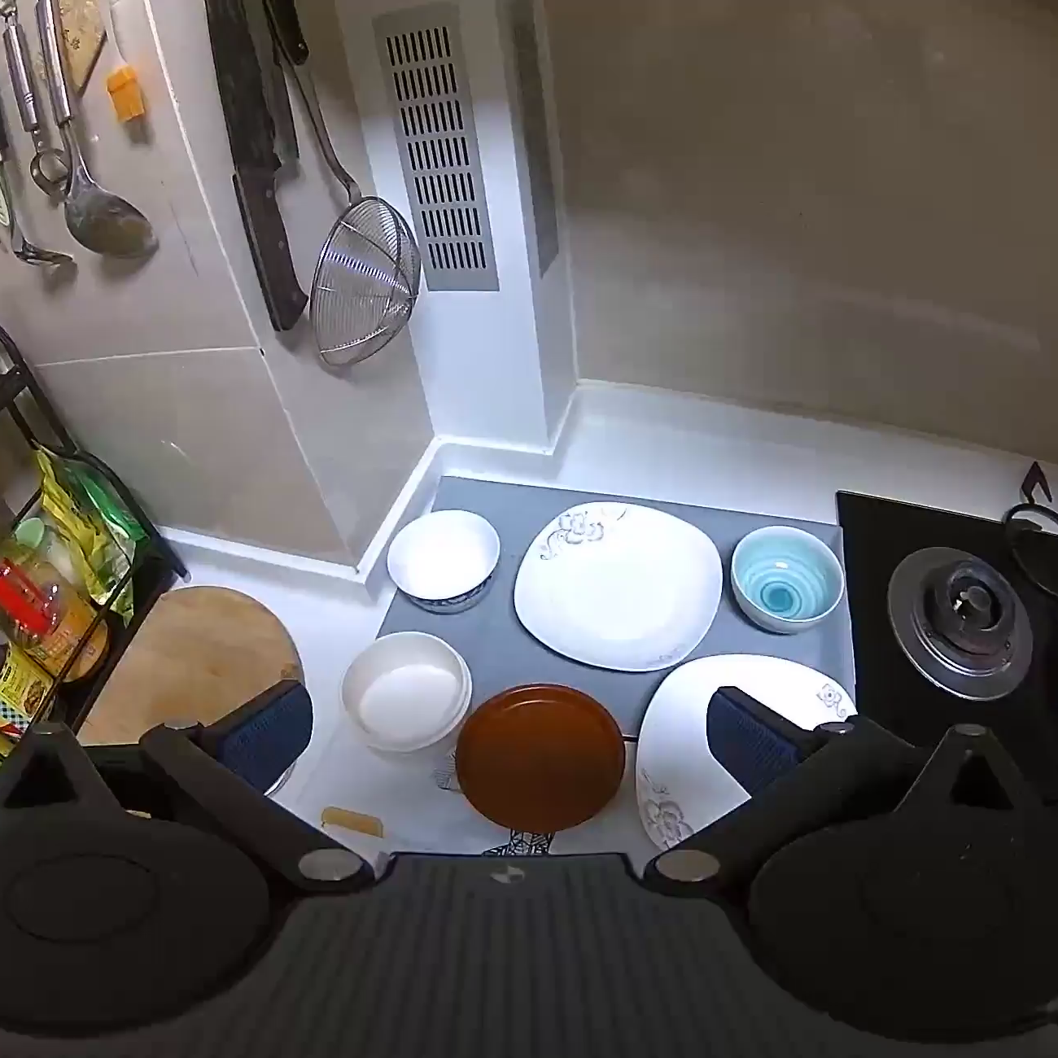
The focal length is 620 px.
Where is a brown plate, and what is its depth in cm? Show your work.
Pixel: (540, 754)
Opposite edges: (456, 758), (624, 758)
Apparent span = 624 − 456 = 168 px
True span ≈ 14.8 cm
Distance from the camera = focal length × true span ÷ apparent span = 620 × 14.8 ÷ 168 = 54.6 cm
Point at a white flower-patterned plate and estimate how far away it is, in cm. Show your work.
Pixel: (618, 585)
Opposite edges: (529, 548), (710, 624)
Apparent span = √((710 − 529)² + (624 − 548)²) = 196 px
True span ≈ 20.6 cm
Distance from the camera = focal length × true span ÷ apparent span = 620 × 20.6 ÷ 196 = 65.2 cm
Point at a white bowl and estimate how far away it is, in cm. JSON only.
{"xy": [441, 560], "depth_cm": 63.3}
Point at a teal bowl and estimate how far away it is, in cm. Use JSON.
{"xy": [784, 574], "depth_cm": 61.3}
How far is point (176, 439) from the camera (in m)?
0.543
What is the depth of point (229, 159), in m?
0.319
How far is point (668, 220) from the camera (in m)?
0.597
